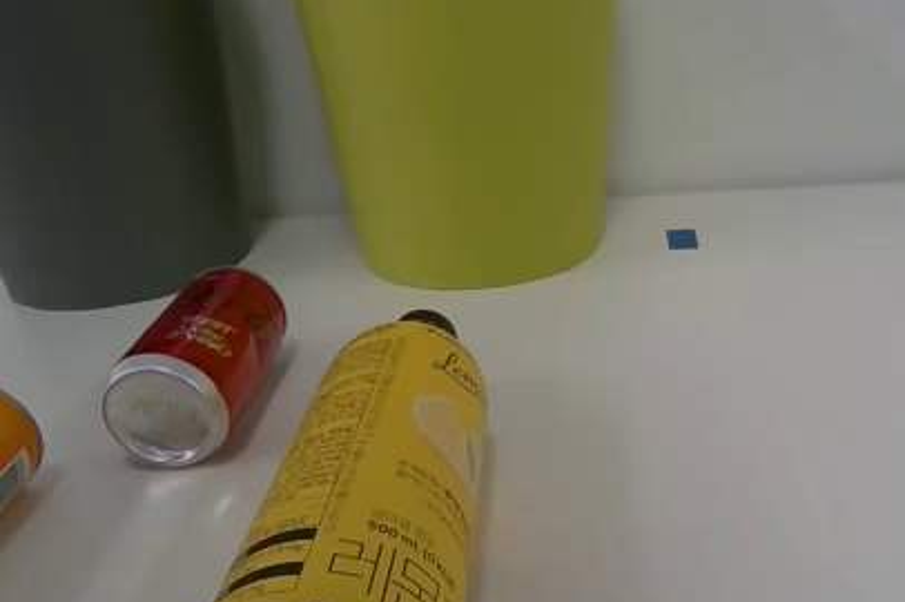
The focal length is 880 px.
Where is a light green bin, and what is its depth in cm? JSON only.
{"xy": [458, 36], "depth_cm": 44.7}
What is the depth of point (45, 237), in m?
0.510
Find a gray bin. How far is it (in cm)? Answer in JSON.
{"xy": [117, 146], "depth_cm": 49.6}
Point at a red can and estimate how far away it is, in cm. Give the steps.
Position in the image: (188, 382)
Edge pixels: (150, 325), (244, 406)
Apparent size = sqrt((244 - 150)^2 + (406 - 325)^2) = 124 px
Actual size: about 5.4 cm
Depth = focal length * actual size / apparent size = 880 * 5.4 / 124 = 38.3 cm
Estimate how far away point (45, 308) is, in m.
0.540
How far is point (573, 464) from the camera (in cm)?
35.2
